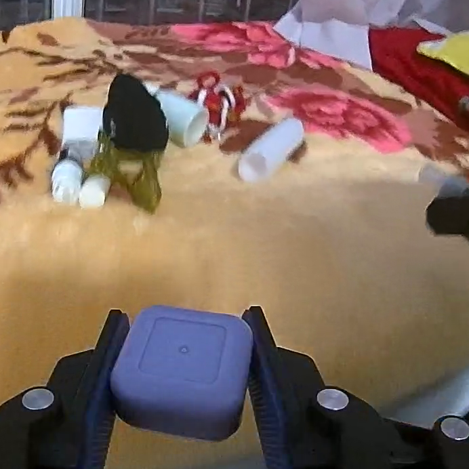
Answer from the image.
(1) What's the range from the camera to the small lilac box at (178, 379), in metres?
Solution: 0.09 m
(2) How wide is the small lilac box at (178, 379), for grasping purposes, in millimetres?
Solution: 30 mm
